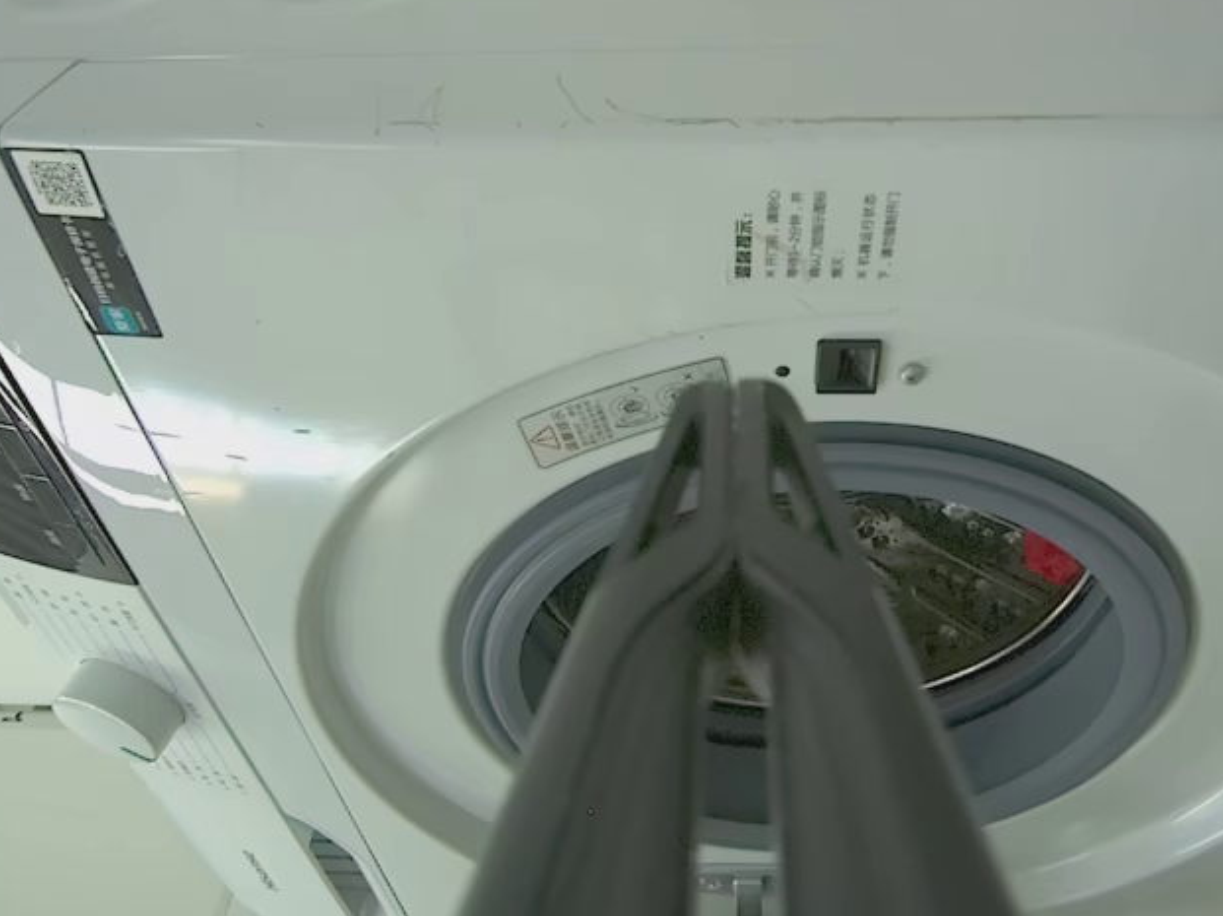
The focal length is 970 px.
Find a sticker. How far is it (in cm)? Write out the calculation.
Location: (820, 233)
Opposite edges: (732, 233), (899, 237)
Size in the image = √((899 - 732)² + (237 - 233)²) = 167 px
Actual size ≈ 4.8 cm
Distance from the camera = focal length × actual size / size in the image = 970 × 4.8 / 167 = 27.9 cm
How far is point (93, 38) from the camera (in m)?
0.308
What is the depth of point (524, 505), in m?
0.379
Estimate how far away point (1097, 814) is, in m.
0.540
